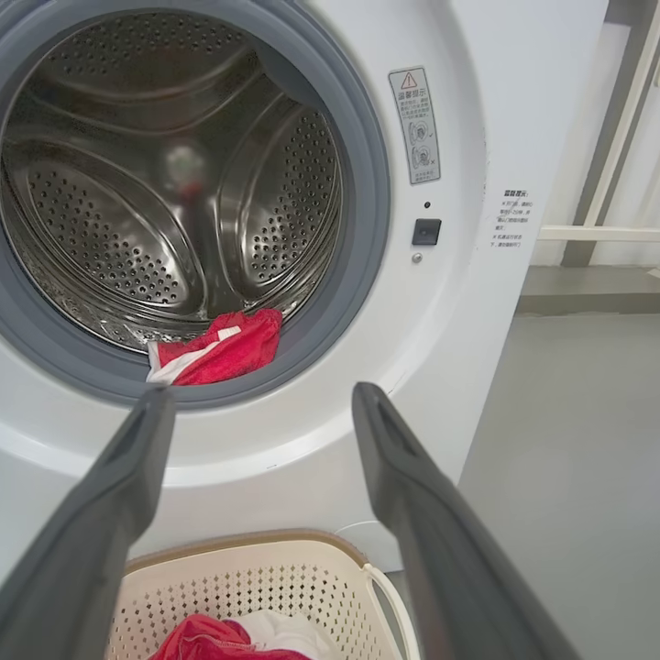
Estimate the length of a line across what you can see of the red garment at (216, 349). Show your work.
True span ≈ 12.6 cm
Edges: (150, 370), (279, 330)
Span in pixels = √((279 - 150)² + (370 - 330)²) = 135 px
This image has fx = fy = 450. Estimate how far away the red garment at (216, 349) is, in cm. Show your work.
Depth = focal length · true span / span in pixels = 450 · 12.6 / 135 = 42.0 cm
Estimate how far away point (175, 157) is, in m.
0.625
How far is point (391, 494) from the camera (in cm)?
8.1
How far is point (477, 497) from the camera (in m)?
0.723
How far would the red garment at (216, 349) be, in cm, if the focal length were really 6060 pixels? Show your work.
Depth = focal length · true span / span in pixels = 6060 · 12.6 / 135 = 565.6 cm
